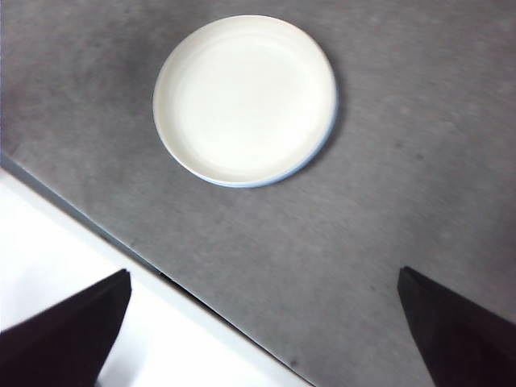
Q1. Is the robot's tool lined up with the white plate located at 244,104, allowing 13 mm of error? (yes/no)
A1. no

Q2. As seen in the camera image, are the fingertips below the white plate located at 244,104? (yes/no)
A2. Yes.

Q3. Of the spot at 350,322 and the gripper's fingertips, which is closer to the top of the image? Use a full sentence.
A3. The gripper's fingertips are nearer the top of the image than the spot at 350,322.

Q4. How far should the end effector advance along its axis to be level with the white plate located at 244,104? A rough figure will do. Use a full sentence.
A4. Counting only the direction the gripper points, the white plate located at 244,104 is ahead of the jaw tips by 33 cm.

